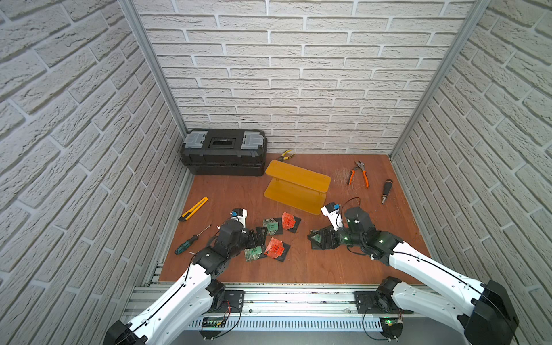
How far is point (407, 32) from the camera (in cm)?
78.2
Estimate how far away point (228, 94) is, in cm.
98.4
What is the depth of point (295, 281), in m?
0.809
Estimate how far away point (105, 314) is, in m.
0.653
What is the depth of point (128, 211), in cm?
73.8
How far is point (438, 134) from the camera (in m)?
0.907
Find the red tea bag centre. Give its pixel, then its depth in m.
(288, 220), 0.963 m
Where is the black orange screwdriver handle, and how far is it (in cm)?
(388, 185), 107.8 cm
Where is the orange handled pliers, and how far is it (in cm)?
(359, 165), 116.7 cm
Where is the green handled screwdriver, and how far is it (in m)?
(182, 247), 0.859 m
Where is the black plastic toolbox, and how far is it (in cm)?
(212, 151), 100.7 cm
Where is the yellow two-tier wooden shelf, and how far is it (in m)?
(291, 185), 0.942 m
